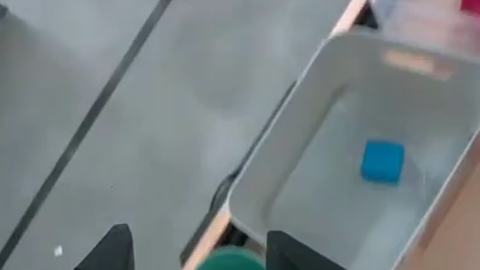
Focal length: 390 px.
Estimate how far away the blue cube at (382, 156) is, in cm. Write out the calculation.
Actual size ≈ 3.5 cm
Edge pixels: (379, 182), (385, 141)
Apparent size = √((385 - 379)² + (182 - 141)²) = 41 px
Depth = focal length × actual size / apparent size = 390 × 3.5 / 41 = 33.3 cm
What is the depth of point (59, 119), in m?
2.014
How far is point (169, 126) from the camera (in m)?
1.662
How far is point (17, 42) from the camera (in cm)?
242.6
